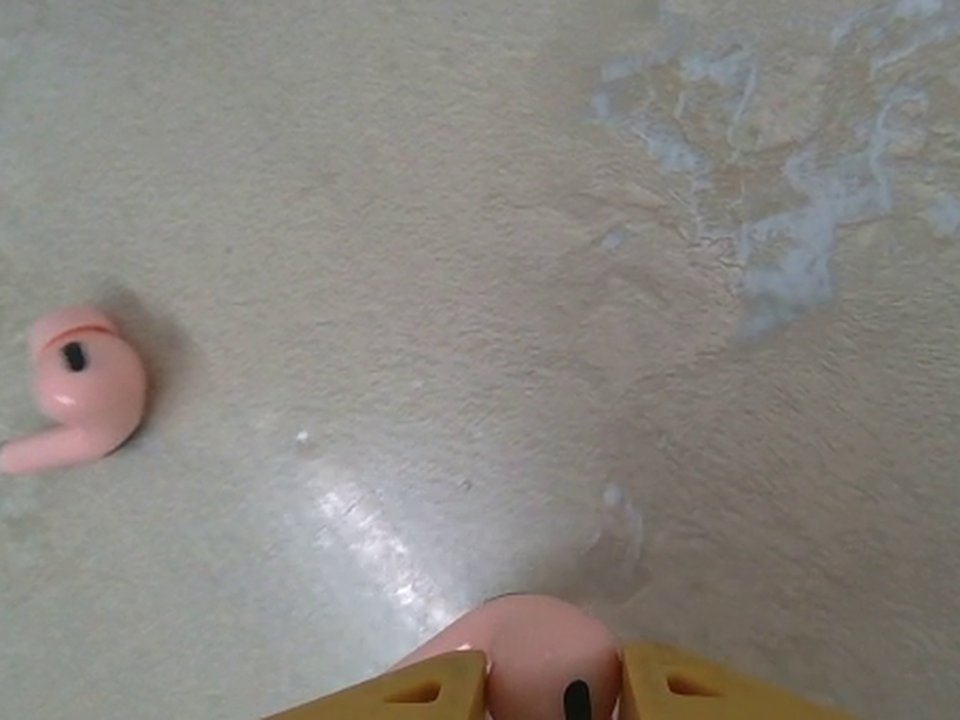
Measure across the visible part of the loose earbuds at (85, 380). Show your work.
Physical size ≈ 2.5 cm
Endpoints: (61, 466), (104, 318)
Apparent size = √((104 − 61)² + (466 − 318)²) = 154 px
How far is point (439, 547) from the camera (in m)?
0.12
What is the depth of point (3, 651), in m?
0.14
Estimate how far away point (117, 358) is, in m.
0.12
